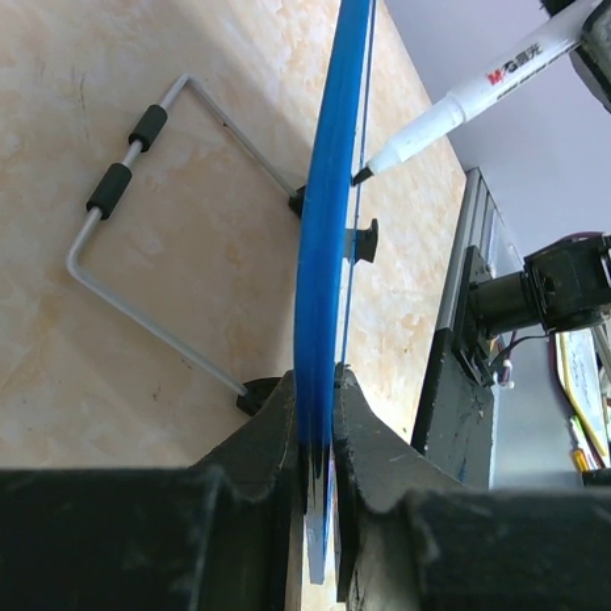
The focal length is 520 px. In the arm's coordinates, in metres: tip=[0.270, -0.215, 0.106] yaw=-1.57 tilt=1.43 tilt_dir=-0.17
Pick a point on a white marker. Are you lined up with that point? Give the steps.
White marker: at (557, 38)
Going straight down, the gripper lands at: (132, 433)
Error right in the image ≈ 0.000 m
Error up in the image ≈ 0.079 m
Image right, in the arm's axes = (cos(yaw), sin(yaw)) = (cos(-1.57), sin(-1.57)) = (0.001, -1.000)
Image up, in the arm's axes = (-sin(yaw), cos(yaw)) = (1.000, 0.001)
Move = error right × image right + error up × image up = 0.000 × (0.001, -1.000) + 0.079 × (1.000, 0.001) = (0.079, 0.000) m
New position = tip + move = (0.270, -0.215) + (0.079, 0.000) = (0.349, -0.215) m
Distance to move = √(0.079² + 0.000²) = 0.079 m
Lined up (within 0.02 m)? 0.079 ≥ 0.02, so no
